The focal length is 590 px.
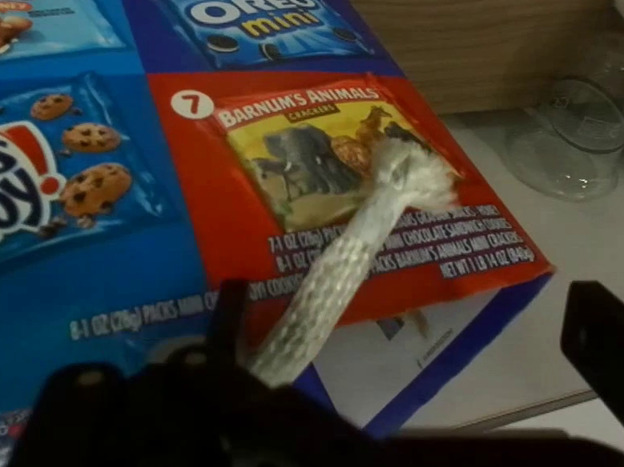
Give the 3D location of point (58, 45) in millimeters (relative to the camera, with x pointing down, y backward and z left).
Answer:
(-65, -200, 88)

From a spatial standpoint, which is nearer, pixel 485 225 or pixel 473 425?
pixel 485 225

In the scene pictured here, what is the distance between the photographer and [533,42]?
0.449m

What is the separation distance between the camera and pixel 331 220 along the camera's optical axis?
0.175m

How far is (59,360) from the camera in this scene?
131 mm

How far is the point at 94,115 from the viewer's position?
0.180m

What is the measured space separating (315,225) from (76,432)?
9.4cm

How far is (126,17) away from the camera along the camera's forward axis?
22.1 cm

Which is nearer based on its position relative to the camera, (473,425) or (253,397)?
(253,397)

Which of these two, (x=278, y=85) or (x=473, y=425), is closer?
(x=278, y=85)

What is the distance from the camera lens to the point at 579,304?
15.4cm

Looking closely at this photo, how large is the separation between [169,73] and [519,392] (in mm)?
291

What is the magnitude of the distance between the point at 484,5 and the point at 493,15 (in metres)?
0.014

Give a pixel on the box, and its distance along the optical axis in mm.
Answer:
(9, 169), 159 mm

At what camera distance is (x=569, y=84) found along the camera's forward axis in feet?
1.627

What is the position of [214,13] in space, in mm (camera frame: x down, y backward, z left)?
(-91, -240, 41)

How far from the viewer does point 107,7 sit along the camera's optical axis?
8.78 inches

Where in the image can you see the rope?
(336, 273)
